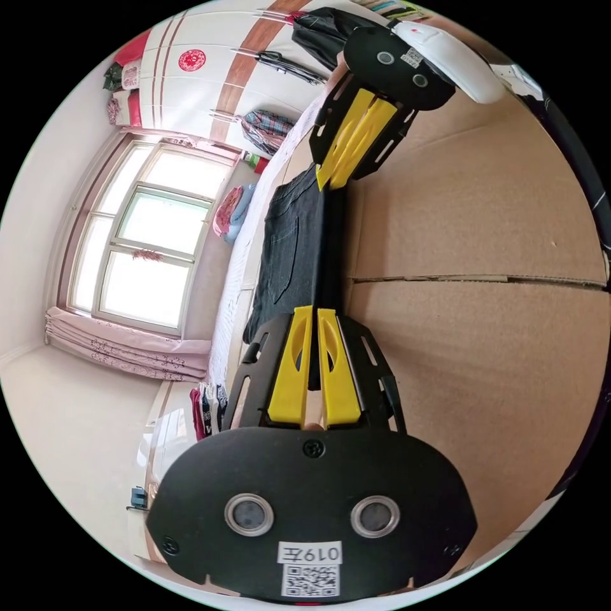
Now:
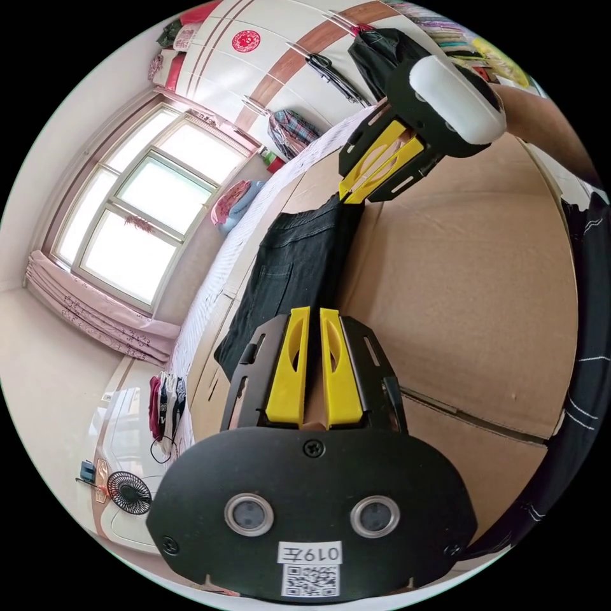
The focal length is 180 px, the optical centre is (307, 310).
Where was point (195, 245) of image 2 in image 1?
[206, 261]
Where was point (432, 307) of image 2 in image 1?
[440, 191]
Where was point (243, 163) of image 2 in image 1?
[230, 172]
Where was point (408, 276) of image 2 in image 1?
[408, 179]
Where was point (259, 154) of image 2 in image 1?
[243, 159]
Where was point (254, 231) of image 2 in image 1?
[257, 227]
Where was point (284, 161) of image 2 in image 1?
[268, 159]
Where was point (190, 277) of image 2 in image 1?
[209, 291]
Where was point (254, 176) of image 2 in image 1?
[244, 181]
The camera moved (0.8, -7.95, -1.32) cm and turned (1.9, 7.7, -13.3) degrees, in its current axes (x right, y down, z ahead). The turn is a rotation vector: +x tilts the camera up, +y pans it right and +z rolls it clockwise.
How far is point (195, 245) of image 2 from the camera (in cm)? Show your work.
Match in image 1: (206, 261)
Lens distortion: too large to triangulate
Estimated depth ≈ 211.7 cm
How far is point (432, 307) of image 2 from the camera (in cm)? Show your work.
Match in image 1: (440, 191)
Lens distortion: too large to triangulate
Estimated depth ≈ 16.2 cm
